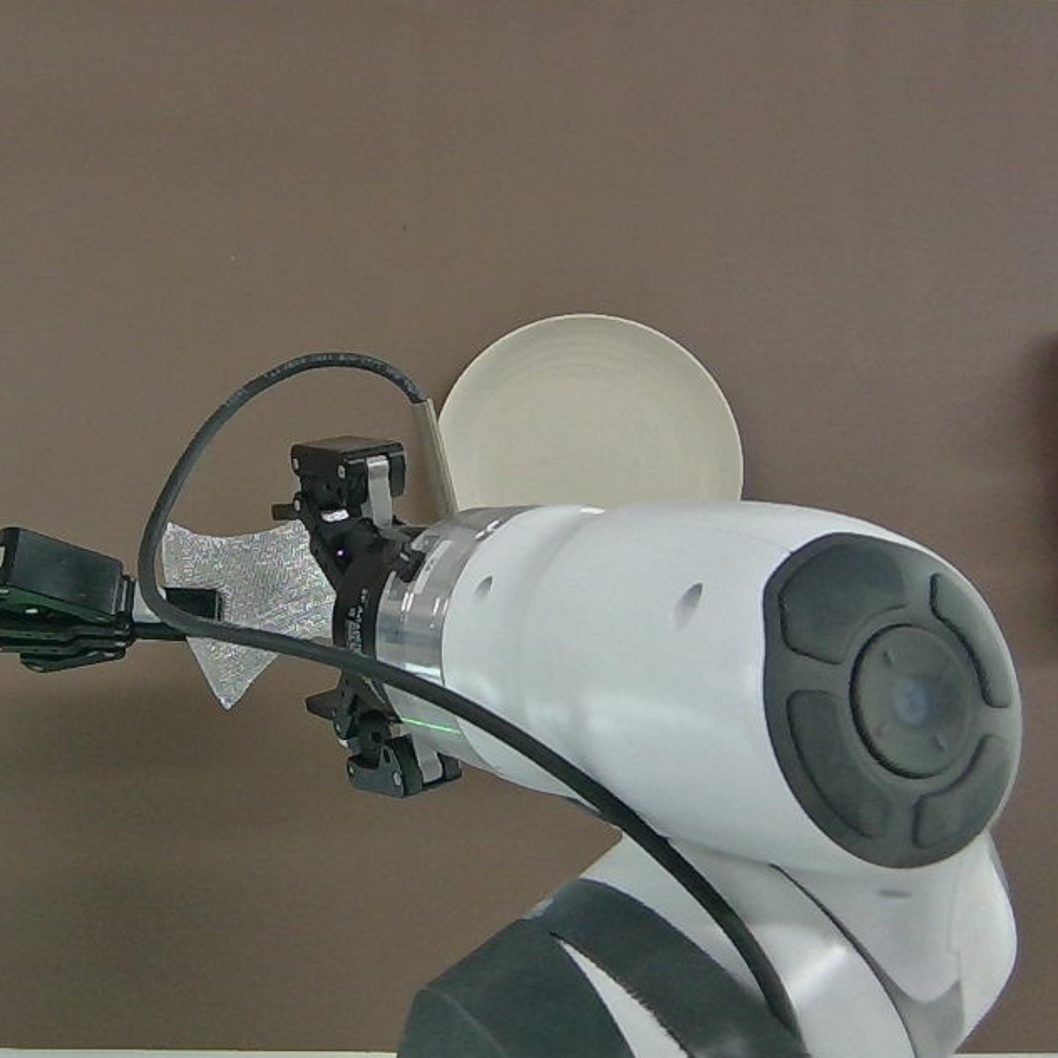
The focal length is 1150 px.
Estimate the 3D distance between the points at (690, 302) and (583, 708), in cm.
65.6
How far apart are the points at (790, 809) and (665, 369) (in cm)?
64.7
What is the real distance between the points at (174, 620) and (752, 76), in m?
0.645
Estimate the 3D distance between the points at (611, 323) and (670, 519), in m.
0.591
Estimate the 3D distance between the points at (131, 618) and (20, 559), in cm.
6.4
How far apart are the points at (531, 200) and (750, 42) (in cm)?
21.3
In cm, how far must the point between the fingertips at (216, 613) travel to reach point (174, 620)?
2.1
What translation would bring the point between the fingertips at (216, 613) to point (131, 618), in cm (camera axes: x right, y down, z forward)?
-3.6, 0.0, -1.9
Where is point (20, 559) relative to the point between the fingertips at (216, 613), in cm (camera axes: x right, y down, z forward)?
-7.3, -3.0, -6.2
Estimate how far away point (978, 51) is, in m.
0.890
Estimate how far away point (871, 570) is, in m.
0.247
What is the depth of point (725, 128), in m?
0.887
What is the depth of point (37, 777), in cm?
83.8
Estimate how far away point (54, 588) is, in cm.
48.8
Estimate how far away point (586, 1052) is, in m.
0.260
